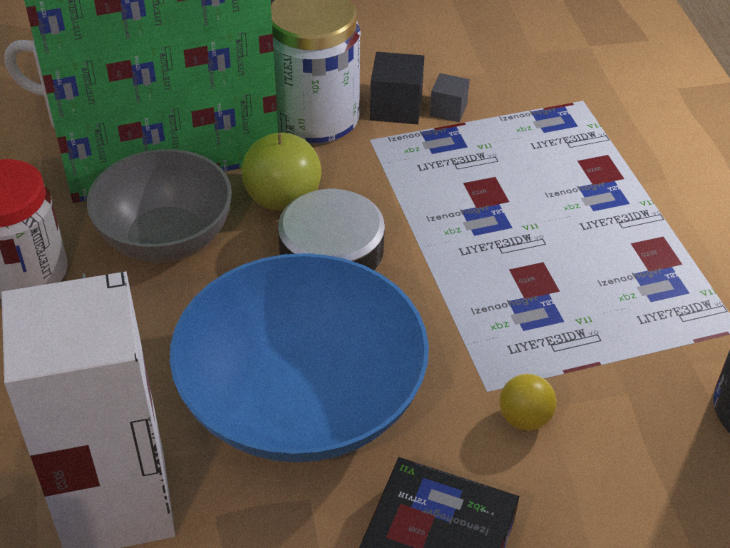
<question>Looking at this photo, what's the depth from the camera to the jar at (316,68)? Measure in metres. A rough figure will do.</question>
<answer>0.95 meters</answer>
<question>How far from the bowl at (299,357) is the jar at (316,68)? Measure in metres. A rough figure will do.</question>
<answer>0.26 meters</answer>
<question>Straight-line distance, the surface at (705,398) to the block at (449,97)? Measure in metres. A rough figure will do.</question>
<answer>0.36 meters</answer>
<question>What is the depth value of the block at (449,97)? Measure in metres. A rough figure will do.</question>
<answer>1.03 meters</answer>
